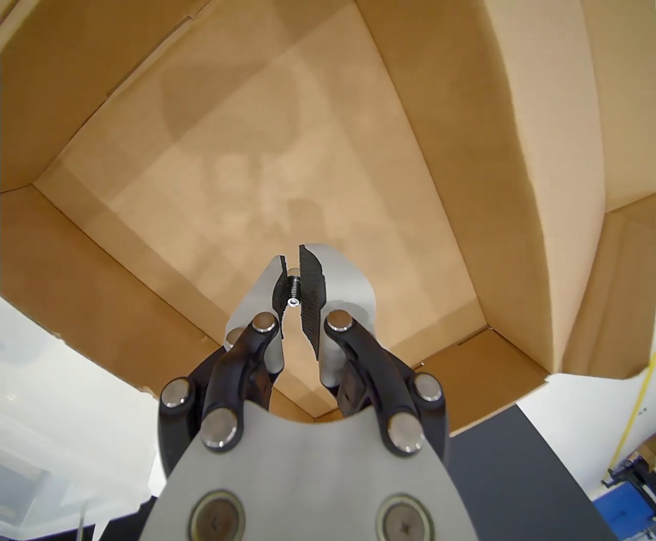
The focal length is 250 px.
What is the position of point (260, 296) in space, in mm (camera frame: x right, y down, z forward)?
(-23, 14, 104)

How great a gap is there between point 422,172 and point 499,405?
0.187 m

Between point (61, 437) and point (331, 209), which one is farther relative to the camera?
point (61, 437)

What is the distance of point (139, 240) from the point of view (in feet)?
0.514

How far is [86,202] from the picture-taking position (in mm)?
142

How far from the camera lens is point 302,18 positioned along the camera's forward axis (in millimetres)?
116

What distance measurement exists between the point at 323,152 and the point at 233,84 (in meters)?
0.058

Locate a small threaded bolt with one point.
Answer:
(292,292)

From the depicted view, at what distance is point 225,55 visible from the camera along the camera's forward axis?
0.396 feet

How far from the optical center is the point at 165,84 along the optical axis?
0.403 ft

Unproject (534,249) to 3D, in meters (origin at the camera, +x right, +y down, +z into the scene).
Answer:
(0.114, -0.007, 0.120)

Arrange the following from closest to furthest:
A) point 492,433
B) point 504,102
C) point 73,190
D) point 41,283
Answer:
1. point 504,102
2. point 41,283
3. point 73,190
4. point 492,433

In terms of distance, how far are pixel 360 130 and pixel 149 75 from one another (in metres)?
0.114

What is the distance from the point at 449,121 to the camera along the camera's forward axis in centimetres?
11.5

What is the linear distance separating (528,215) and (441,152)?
0.056 meters

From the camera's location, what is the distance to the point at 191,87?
12.5 centimetres

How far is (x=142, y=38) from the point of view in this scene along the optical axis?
0.103 meters

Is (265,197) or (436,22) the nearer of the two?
(436,22)
